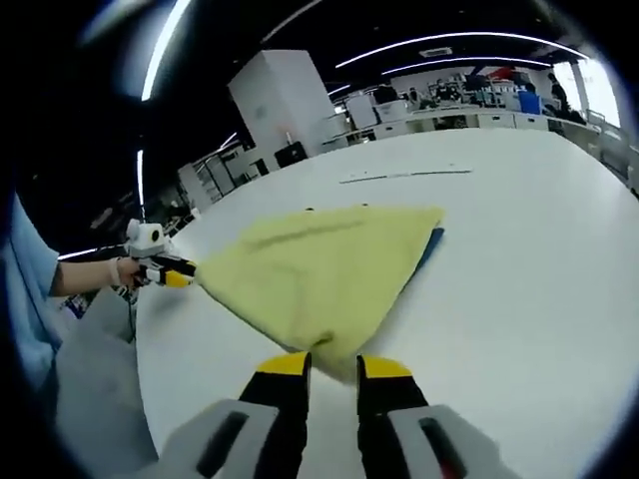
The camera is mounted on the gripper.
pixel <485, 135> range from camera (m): 0.47
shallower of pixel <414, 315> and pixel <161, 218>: pixel <414, 315>
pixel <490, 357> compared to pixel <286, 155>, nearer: pixel <490, 357>
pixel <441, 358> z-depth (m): 0.10
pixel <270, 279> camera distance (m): 0.24
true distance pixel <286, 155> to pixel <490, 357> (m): 2.90
